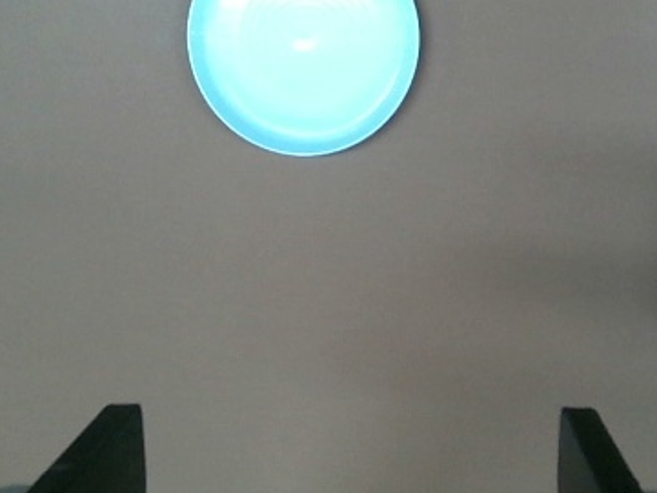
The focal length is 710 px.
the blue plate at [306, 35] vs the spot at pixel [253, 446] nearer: blue plate at [306, 35]
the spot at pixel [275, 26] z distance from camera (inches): 22.0
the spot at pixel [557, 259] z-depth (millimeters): 582
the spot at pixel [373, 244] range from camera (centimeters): 60.2
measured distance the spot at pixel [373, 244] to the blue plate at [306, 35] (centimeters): 18.2
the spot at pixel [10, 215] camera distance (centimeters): 64.5
